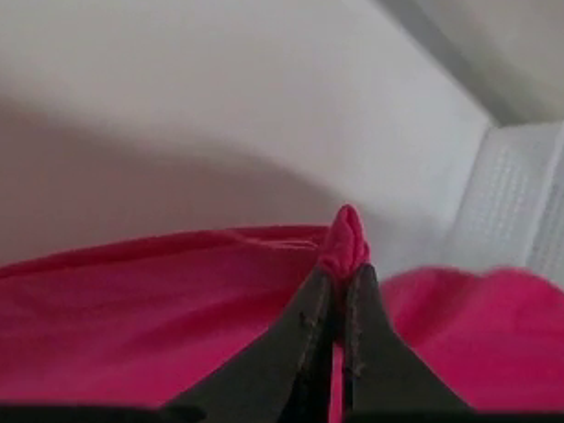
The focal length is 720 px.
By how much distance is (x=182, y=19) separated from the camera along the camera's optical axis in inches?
17.90

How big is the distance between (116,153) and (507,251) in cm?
47.5

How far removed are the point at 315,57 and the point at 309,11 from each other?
37 millimetres

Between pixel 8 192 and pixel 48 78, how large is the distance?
6.4cm

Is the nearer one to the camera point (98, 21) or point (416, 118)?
point (98, 21)

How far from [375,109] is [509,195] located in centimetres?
22.9

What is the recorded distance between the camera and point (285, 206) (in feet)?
1.897

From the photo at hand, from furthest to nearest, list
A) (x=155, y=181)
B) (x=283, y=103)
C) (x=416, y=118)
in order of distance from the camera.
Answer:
(x=416, y=118) → (x=283, y=103) → (x=155, y=181)

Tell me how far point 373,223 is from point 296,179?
0.443 ft

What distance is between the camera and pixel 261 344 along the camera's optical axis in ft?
0.332

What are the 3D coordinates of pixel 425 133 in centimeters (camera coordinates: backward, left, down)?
(-71.7, -14.5, -7.9)

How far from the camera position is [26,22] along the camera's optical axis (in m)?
0.382

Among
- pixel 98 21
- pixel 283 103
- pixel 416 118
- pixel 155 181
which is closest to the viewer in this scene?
pixel 98 21

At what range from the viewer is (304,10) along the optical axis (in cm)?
53.4

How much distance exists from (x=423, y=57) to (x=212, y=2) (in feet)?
0.905

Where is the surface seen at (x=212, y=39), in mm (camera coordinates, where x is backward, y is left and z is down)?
(-476, 45, -112)

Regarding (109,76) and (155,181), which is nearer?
(109,76)

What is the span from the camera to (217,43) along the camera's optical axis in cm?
48.0

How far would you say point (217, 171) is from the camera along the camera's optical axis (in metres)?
0.512

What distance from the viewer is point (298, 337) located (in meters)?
0.103

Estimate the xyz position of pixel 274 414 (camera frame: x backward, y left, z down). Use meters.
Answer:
(-0.075, 0.001, 0.021)

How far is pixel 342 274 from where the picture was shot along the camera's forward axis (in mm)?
138
